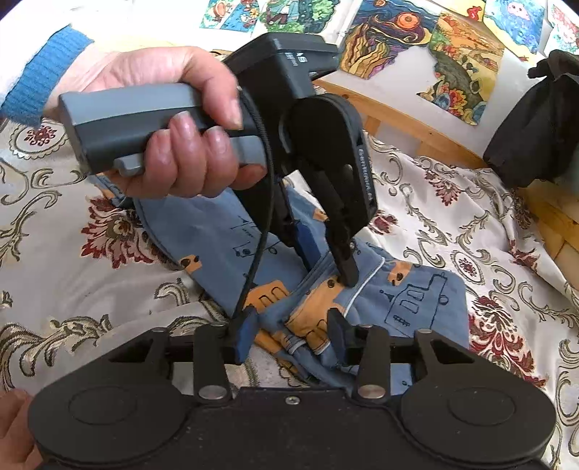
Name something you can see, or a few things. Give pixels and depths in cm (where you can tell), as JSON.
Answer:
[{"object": "pants", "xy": [217, 231], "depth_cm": 22.2}, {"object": "black cable", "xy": [260, 249]}, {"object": "blue knitted sleeve cuff", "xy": [40, 72]}, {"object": "dark garment", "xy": [536, 137]}]

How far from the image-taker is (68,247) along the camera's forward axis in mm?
153

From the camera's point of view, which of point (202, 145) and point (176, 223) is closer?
point (202, 145)

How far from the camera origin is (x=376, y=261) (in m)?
0.22

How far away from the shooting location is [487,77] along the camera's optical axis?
60.2 cm

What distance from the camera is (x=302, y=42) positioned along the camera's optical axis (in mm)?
141

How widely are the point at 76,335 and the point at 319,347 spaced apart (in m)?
0.14

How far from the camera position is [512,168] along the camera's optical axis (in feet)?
1.51

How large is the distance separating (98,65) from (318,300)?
0.693ft

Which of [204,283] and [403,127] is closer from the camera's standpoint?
[204,283]

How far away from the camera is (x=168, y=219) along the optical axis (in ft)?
0.69

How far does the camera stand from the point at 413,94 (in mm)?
720

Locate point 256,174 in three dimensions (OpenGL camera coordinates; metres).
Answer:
(-0.024, 0.051, -0.176)

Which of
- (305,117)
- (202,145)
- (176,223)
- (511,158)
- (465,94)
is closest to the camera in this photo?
(202,145)

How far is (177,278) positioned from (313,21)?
0.95 metres

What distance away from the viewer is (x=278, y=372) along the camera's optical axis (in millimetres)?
150

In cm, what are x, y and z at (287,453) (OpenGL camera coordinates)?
(-0.1, -3.7, -4.0)

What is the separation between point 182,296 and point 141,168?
0.09m
